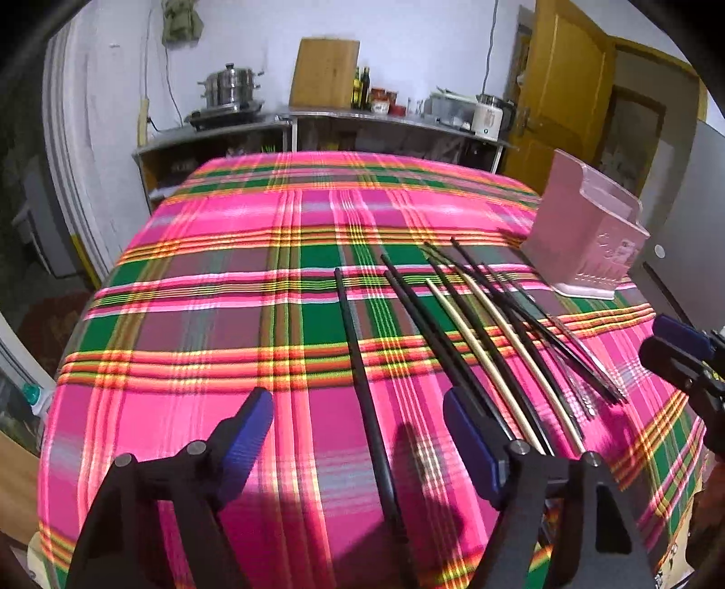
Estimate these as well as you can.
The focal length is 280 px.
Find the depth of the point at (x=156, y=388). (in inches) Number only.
5.4
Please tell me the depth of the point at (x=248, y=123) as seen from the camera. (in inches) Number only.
34.7
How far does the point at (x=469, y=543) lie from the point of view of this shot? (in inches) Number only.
3.9
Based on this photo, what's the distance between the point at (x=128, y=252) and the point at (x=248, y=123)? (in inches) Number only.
39.6
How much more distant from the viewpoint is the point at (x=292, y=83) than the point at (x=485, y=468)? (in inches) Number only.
39.8
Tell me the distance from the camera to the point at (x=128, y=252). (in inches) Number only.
8.8
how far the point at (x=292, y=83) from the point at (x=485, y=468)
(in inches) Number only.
67.1
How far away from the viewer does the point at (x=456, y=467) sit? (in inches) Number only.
5.1
